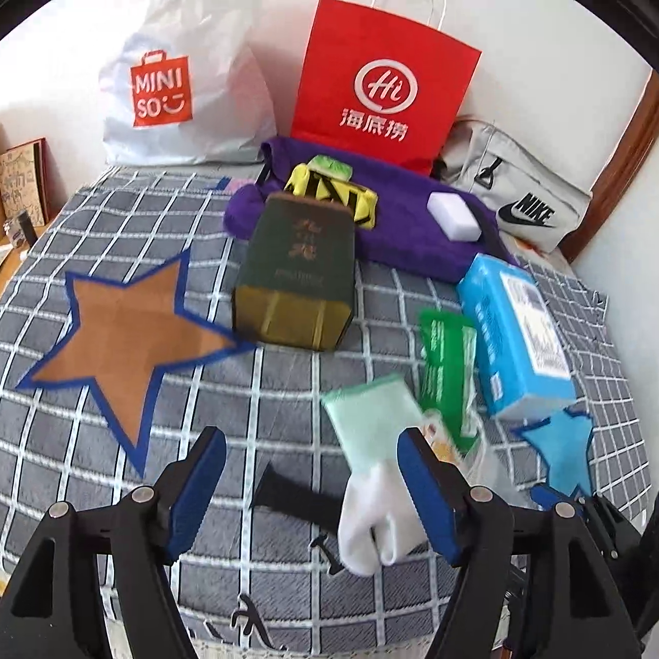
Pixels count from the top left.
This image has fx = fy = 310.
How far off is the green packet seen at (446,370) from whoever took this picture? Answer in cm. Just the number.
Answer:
23.7
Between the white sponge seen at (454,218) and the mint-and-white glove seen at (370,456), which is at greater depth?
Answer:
white sponge
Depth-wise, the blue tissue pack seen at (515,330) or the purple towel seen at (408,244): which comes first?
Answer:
blue tissue pack
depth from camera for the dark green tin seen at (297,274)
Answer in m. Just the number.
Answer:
0.196
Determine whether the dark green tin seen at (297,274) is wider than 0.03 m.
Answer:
yep
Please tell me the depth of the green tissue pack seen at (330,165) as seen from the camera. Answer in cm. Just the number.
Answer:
36.5
